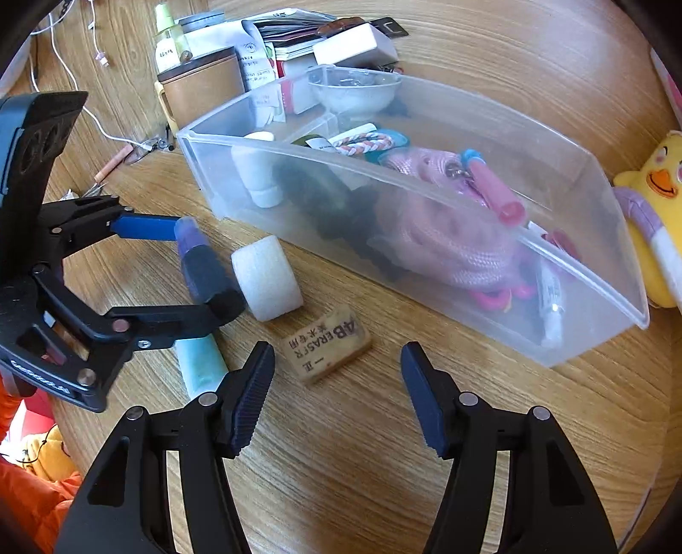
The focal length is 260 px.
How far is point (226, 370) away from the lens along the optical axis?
0.114m

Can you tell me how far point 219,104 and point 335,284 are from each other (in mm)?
226

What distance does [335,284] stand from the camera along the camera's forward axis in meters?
0.150

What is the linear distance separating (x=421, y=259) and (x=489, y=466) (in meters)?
0.084

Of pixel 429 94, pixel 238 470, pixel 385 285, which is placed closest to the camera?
pixel 238 470

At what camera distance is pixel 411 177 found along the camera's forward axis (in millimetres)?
81

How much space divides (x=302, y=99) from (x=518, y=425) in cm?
26.3

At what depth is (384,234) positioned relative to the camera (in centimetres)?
10.9

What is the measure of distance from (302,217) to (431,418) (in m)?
0.108

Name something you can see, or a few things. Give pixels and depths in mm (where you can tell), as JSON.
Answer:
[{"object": "tan eraser", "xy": [328, 343], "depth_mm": 119}, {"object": "clear plastic bin", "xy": [597, 341]}, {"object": "white gauze roll", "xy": [268, 279], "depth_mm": 114}, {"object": "pale teal tube", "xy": [200, 366], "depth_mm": 111}, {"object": "yellow plush chick", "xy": [657, 204]}]

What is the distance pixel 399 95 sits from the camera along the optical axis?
0.180 metres

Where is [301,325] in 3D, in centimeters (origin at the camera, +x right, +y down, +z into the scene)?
(-1.8, 2.2, 13.7)

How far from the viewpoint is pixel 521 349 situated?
0.115m

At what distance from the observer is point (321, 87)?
0.202 m

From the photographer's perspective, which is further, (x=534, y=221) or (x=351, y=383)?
(x=534, y=221)

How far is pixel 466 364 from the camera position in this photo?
0.119 meters

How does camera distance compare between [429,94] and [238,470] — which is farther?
[429,94]

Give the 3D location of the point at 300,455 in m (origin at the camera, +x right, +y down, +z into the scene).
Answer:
(-0.016, 0.078, 0.101)
